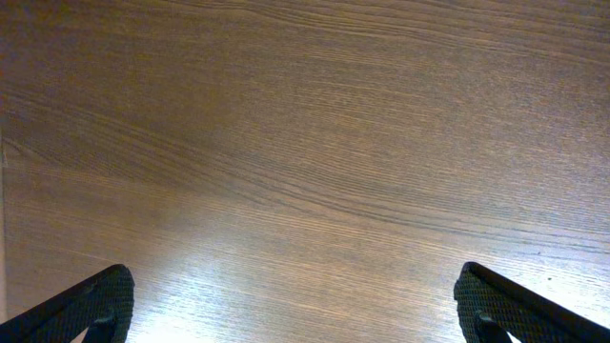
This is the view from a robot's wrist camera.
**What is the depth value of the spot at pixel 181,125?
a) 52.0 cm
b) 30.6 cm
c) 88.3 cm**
b) 30.6 cm

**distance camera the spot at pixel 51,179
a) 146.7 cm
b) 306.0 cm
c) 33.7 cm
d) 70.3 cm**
c) 33.7 cm

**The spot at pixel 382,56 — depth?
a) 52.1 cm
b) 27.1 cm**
b) 27.1 cm

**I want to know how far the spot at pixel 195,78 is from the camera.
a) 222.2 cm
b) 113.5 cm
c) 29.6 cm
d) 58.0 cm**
c) 29.6 cm

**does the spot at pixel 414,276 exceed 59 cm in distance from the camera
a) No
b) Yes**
a) No

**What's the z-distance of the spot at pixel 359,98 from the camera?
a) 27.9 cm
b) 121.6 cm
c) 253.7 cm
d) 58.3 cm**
a) 27.9 cm

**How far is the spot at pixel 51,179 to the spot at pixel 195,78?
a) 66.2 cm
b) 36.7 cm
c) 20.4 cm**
c) 20.4 cm

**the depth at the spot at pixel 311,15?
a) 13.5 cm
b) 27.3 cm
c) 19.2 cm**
b) 27.3 cm

